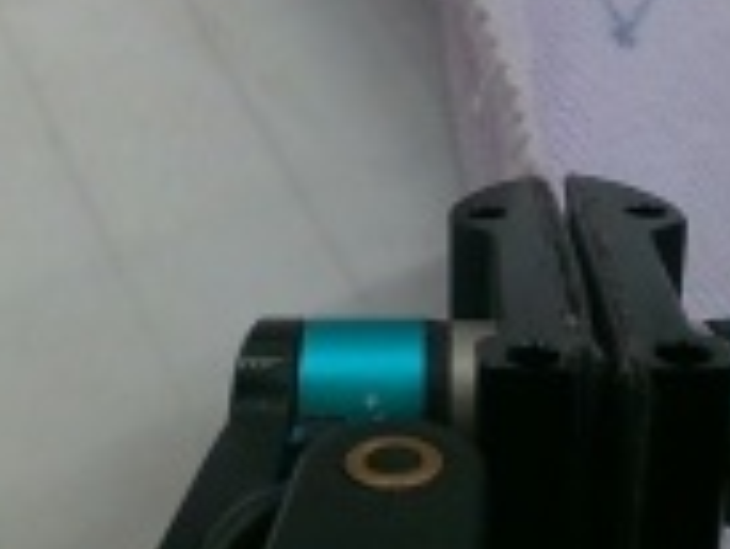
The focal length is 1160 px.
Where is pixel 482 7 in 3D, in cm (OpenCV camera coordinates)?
(1.2, -2.7, 11.7)

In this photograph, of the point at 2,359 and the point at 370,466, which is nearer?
the point at 370,466

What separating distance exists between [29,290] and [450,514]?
0.205 ft

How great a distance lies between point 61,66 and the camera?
128mm

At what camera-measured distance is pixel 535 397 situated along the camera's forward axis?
75 mm

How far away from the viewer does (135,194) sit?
121mm

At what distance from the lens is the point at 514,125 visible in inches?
4.28

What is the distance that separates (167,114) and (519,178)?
4.3 centimetres

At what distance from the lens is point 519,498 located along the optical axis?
7.7 centimetres

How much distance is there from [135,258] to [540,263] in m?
0.047

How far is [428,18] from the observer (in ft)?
0.434

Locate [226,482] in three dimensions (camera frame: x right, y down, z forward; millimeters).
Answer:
(-9, 14, 77)

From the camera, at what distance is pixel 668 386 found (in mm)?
73

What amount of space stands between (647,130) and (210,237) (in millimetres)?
46

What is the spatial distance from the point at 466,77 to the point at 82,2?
0.152ft

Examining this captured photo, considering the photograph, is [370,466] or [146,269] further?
[146,269]

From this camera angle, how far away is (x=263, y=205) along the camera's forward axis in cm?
12.2

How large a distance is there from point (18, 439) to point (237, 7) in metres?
0.057

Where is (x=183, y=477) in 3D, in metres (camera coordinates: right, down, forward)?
(-0.016, 0.018, 0.106)

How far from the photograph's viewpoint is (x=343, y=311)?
116 millimetres
